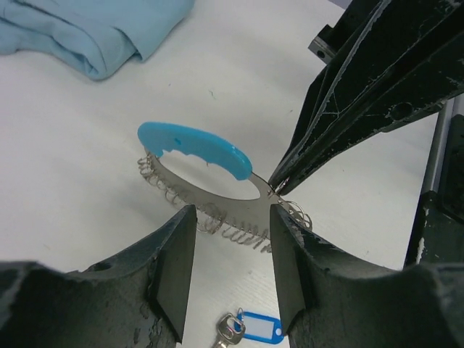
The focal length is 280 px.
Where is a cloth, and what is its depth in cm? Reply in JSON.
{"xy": [94, 35], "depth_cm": 32.1}
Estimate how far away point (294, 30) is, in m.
0.488
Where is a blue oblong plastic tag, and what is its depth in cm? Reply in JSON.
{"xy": [263, 329], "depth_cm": 25.8}
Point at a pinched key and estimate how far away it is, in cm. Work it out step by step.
Location: (229, 336)
Endpoints: (217, 329), (243, 335)
Size in pixels = √((243 − 217)² + (335 − 329)²) = 27 px
Physical size ≈ 2.4 cm
Distance from the camera = focal length × physical size ÷ size in pixels = 280 × 2.4 ÷ 27 = 24.9 cm
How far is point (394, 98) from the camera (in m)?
0.125
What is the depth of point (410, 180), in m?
0.382
